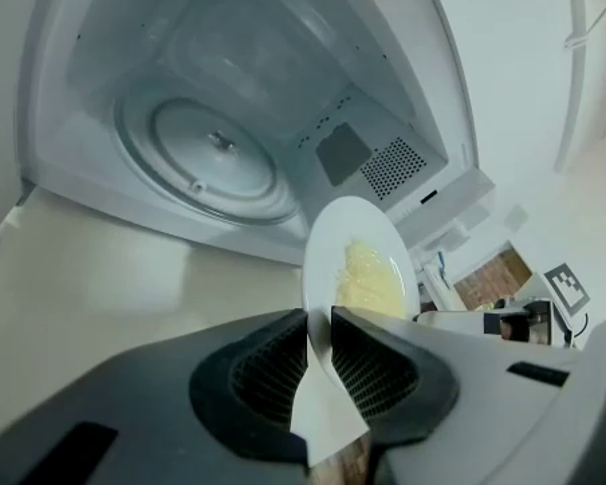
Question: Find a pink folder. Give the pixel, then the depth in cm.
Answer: I can't see the pink folder here.

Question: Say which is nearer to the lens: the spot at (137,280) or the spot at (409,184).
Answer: The spot at (137,280).

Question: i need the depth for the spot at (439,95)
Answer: Approx. 9.7 cm.

